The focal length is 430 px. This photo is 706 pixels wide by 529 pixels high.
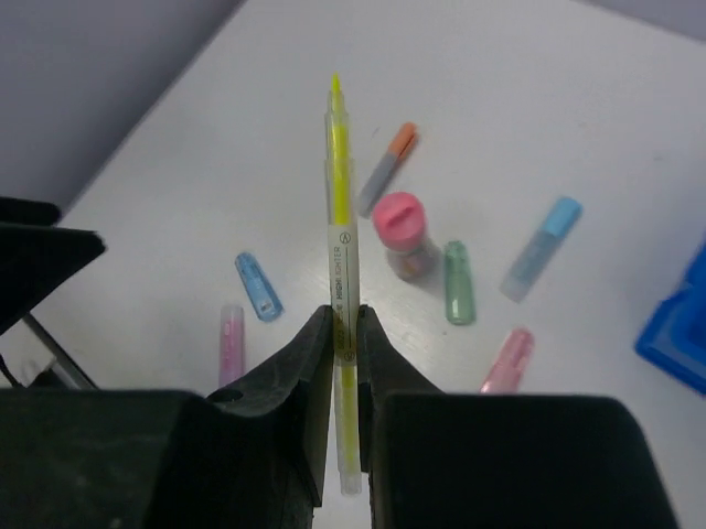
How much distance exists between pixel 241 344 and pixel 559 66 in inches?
18.42

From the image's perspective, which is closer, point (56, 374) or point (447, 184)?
point (447, 184)

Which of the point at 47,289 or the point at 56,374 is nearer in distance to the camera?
the point at 47,289

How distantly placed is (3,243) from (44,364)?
395 millimetres

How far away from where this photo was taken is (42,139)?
54.7 centimetres

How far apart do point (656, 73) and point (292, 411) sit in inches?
21.95

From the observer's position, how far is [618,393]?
15.03 inches

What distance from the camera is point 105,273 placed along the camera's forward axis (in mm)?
532

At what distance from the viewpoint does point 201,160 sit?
54.8cm

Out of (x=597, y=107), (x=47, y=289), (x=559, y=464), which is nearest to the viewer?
(x=559, y=464)

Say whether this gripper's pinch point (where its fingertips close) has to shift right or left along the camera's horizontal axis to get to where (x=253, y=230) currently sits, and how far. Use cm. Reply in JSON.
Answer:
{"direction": "left", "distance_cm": 12.2}

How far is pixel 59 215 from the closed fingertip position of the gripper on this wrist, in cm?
25.7

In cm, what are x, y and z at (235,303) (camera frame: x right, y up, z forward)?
(-14.2, -4.7, 48.2)

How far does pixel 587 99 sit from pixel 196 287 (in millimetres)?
482

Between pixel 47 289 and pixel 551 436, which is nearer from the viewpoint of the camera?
pixel 551 436

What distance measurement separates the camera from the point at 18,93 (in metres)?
0.503

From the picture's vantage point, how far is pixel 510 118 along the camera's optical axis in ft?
1.562

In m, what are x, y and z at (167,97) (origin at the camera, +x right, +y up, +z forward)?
(-0.269, 0.226, 0.591)

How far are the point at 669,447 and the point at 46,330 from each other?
26.55 inches

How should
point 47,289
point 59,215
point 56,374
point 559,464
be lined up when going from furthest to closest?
point 56,374
point 59,215
point 47,289
point 559,464

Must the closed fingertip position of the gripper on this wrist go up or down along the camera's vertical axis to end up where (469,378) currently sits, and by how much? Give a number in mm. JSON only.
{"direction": "down", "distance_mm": 93}

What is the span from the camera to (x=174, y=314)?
0.496 meters

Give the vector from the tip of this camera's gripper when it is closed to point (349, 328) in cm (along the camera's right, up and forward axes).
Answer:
(0.2, -0.1, -1.9)

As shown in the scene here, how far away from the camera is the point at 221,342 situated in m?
0.462

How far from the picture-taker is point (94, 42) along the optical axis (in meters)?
0.537

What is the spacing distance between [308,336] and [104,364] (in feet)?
1.608

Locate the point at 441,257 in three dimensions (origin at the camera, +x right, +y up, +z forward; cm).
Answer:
(8.2, 0.4, 44.9)
